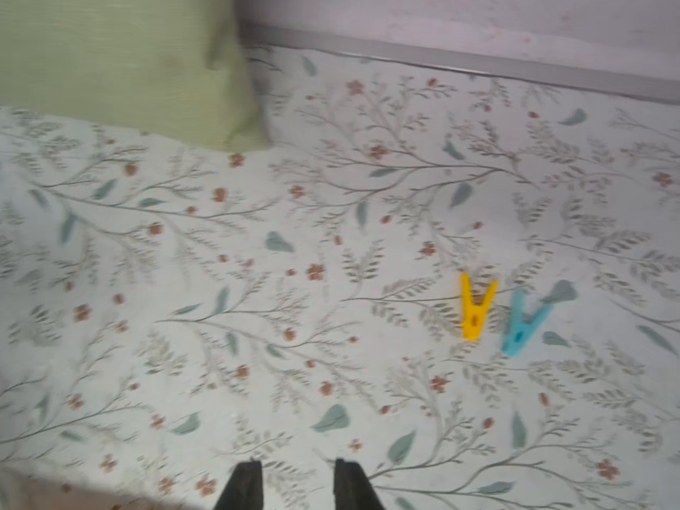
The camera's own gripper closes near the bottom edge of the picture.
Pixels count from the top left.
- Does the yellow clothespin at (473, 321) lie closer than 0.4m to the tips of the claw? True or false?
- True.
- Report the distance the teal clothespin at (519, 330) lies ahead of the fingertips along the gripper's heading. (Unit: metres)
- 0.192m.
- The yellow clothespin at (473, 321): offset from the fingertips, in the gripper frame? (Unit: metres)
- Right: 0.152m, down: 0.081m, forward: 0.202m.
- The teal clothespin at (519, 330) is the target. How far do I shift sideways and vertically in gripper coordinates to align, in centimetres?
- Right: 18.7cm, down: 8.3cm.
